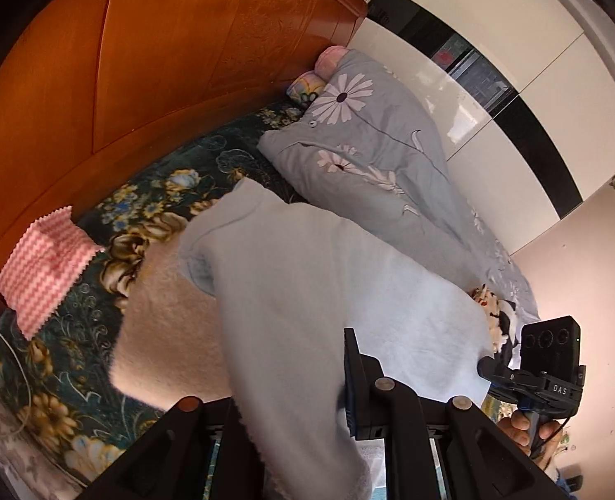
Say which is nearer to the lens: the surface at (344, 93) or the surface at (222, 77).
the surface at (222, 77)
What's the depth of the surface at (500, 357) in this frame (inches)?
23.2 inches
How far into the scene is the surface at (436, 166), counting from the camera (inches)?
31.9 inches
I need to know: is the surface at (468, 88) over 20 inches from the camera? Reply YES or NO.
YES
Please tell me the depth of the surface at (177, 328) as seen from the camera. I need it in inches.
7.7 inches
